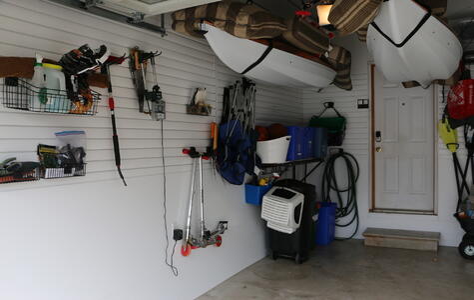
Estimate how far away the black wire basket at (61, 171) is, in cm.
239.2
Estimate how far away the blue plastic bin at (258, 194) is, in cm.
448.4
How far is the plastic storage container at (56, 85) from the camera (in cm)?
225.8
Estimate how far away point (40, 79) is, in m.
2.201
